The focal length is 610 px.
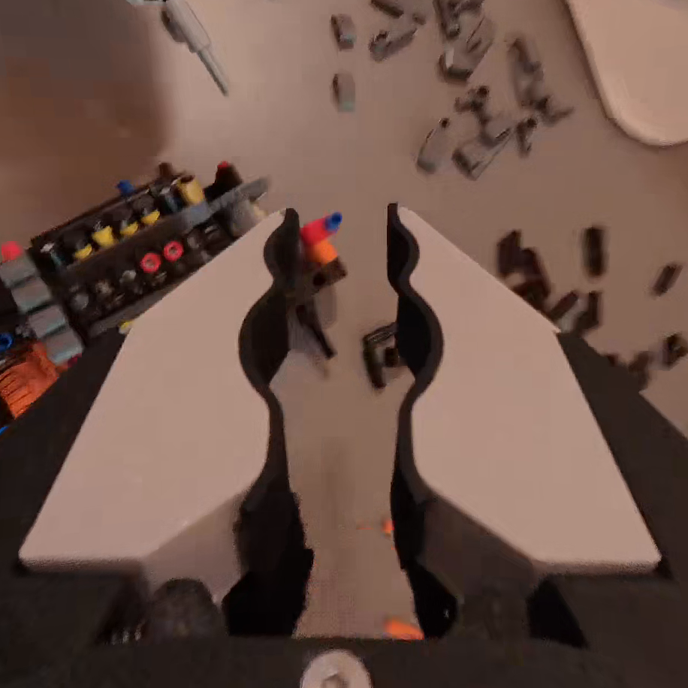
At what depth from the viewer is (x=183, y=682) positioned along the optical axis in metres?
0.054

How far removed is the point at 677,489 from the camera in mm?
73

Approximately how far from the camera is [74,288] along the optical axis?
19.2 cm

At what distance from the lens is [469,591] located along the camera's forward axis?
0.251 ft

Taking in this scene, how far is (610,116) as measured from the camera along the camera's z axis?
0.283 metres

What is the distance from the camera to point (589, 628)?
0.062 metres

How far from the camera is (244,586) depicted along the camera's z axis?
0.742ft

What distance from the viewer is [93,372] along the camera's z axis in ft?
0.285

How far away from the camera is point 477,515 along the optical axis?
0.070m
